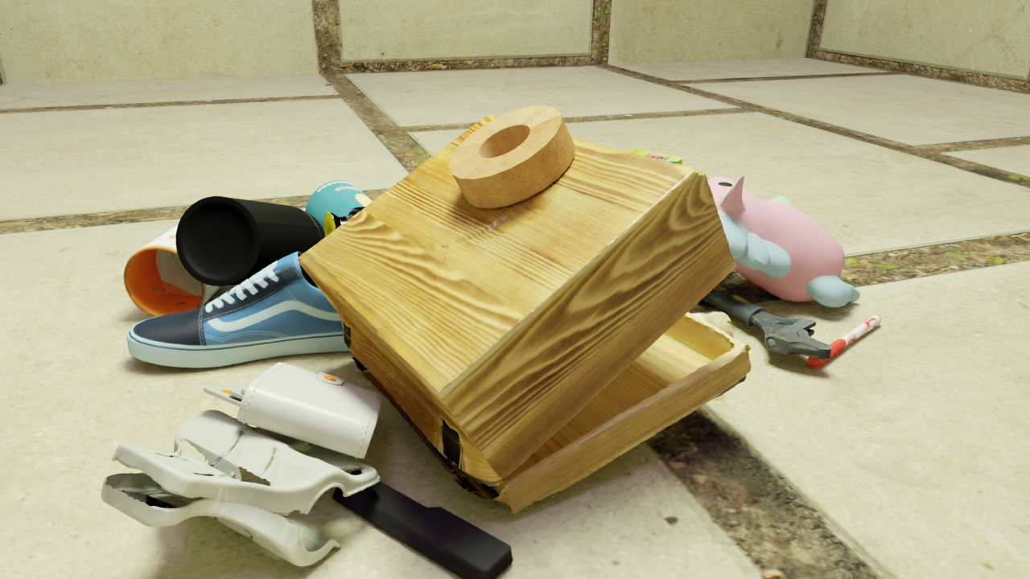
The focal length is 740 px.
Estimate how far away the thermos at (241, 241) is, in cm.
79.8
